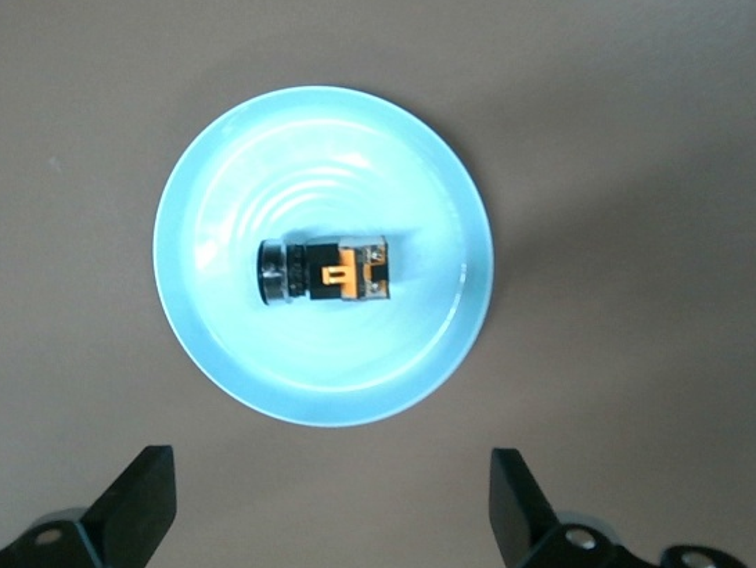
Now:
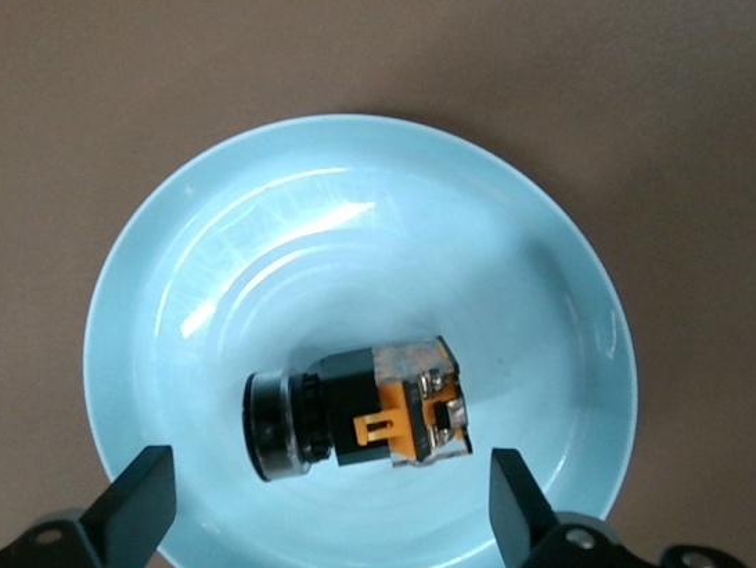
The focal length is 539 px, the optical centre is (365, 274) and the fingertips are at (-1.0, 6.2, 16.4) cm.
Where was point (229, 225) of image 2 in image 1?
[259, 148]
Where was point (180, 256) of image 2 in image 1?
[224, 165]
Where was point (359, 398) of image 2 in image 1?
[327, 257]
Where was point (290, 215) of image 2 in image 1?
[299, 146]
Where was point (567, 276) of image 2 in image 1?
[462, 210]
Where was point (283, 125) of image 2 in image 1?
[302, 89]
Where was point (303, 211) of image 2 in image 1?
[308, 145]
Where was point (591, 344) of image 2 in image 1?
[471, 255]
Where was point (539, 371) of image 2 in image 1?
[439, 267]
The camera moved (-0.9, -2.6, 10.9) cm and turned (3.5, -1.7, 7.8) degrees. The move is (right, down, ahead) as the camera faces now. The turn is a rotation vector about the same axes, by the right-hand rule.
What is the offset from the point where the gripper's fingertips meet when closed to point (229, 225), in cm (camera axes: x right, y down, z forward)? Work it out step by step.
Same point in image 1: (259, 148)
Lens distortion: small
Without the rotation = (259, 148) rotated by (-3.5, 1.7, -7.8) degrees = (263, 197)
Shift in x = 263 - 229 = 34 px
Pixels from centre = 263 - 365 = -102 px
Depth = (focal length * move right - pixels from centre * move ahead) / shift = (539 * (-0.9) - (-102) * 10.9) / 34 = (-485.1 - (-1111.8)) / 34 = 626.7 / 34 = 18.4 cm
Right of the camera = (x - centre x) * depth / focal length = (229 - 365) * 18.4 / 539 = -4.6 cm
Down from the camera = (y - centre y) * depth / focal length = (225 - 274) * 18.4 / 539 = -1.7 cm
From the fingertips = (right, down, depth) - fingertips = (-4.6, -1.7, 18.4) - (-1.0, 6.2, 16.4) = (-3.6, -7.9, 2.0) cm
Between the fingers? no
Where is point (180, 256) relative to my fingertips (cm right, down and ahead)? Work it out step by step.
Same point in image 1: (224, 165)
Lens distortion: small
Without the rotation = (224, 165) rotated by (-3.5, 1.7, -7.8) degrees = (231, 218)
Shift in x = 231 - 180 = 51 px
Pixels from centre = 231 - 365 = -134 px
Depth = (focal length * move right - pixels from centre * move ahead) / shift = (539 * (-0.9) - (-134) * 10.9) / 51 = (-485.1 - (-1460.6)) / 51 = 975.5 / 51 = 19.1 cm
Right of the camera = (x - centre x) * depth / focal length = (180 - 365) * 19.1 / 539 = -6.6 cm
Down from the camera = (y - centre y) * depth / focal length = (256 - 274) * 19.1 / 539 = -0.6 cm
From the fingertips = (right, down, depth) - fingertips = (-6.6, -0.6, 19.1) - (-1.0, 6.2, 16.4) = (-5.6, -6.8, 2.7) cm
Between the fingers? no
